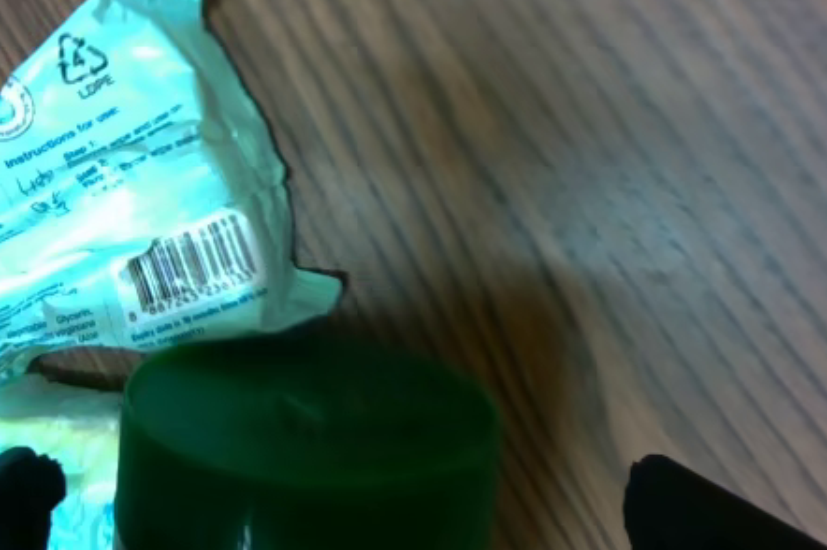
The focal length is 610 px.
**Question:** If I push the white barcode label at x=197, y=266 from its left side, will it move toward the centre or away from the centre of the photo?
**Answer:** toward the centre

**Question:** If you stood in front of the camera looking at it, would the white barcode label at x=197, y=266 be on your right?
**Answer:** yes

